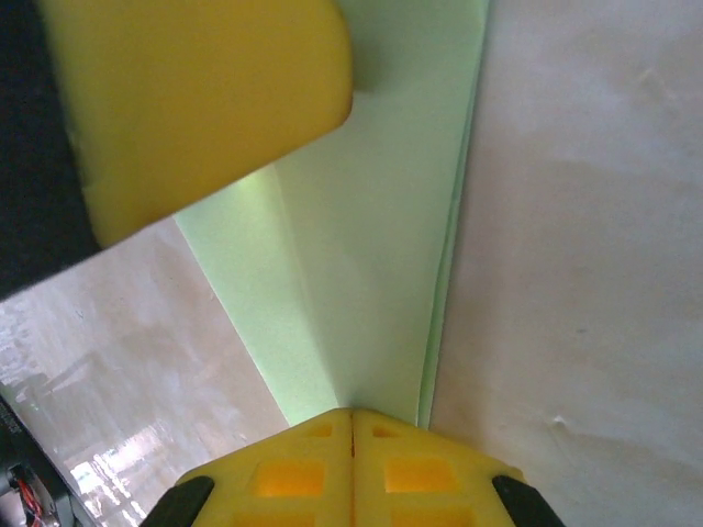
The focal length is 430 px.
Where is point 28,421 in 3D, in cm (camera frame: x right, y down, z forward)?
(-24.8, 11.7, 32.8)

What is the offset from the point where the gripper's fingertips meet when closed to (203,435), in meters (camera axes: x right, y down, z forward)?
(-0.050, 0.021, 0.051)

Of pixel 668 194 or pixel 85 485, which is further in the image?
pixel 85 485

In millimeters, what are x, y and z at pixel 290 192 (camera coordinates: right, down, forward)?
(-12, -15, 87)

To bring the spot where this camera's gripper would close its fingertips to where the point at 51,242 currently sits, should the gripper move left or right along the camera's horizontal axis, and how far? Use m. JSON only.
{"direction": "left", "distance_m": 0.027}

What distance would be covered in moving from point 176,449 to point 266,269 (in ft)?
0.344

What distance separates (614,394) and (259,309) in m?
0.074

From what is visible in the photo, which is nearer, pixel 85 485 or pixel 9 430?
pixel 85 485

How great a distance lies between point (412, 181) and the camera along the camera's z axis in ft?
0.228

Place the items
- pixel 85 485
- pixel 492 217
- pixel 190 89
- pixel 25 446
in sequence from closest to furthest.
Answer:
pixel 190 89
pixel 492 217
pixel 85 485
pixel 25 446

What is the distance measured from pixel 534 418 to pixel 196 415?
0.113m

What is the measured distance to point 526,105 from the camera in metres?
0.056

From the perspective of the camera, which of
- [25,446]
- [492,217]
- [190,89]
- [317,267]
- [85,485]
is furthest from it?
[25,446]

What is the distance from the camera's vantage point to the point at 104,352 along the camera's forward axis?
181 millimetres

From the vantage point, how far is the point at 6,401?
0.360 m

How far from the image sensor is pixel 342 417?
0.084 m

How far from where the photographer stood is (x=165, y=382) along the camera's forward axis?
151 millimetres

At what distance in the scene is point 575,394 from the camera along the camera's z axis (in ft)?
0.207

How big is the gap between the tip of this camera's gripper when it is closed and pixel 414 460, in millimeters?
25

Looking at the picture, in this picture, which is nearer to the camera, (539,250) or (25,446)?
(539,250)

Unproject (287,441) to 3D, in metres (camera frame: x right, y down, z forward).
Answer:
(-0.011, 0.030, 0.075)

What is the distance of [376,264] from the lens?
7.9cm

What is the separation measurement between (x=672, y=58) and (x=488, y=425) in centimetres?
5.8

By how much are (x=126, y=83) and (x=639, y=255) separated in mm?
59

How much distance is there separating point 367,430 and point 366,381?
1.2 cm

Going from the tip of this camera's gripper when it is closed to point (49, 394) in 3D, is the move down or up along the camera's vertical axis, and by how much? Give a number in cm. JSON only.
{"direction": "down", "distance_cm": 4.2}

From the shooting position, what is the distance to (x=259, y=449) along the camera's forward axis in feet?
0.236
